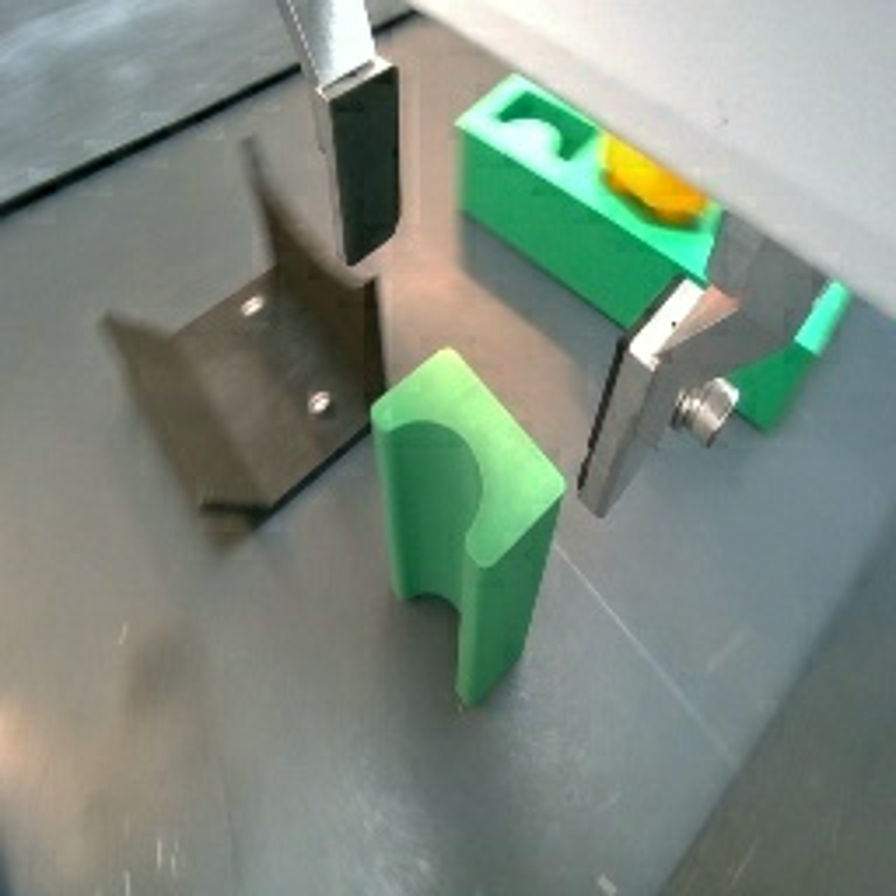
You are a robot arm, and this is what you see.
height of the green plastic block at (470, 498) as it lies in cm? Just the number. 10.0
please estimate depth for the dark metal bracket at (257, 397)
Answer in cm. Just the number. 30.8
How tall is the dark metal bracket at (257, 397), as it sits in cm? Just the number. 6.1
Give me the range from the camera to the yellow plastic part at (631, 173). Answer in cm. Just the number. 29.8
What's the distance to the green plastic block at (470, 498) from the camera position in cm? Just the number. 19.1
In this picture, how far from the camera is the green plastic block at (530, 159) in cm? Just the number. 33.3
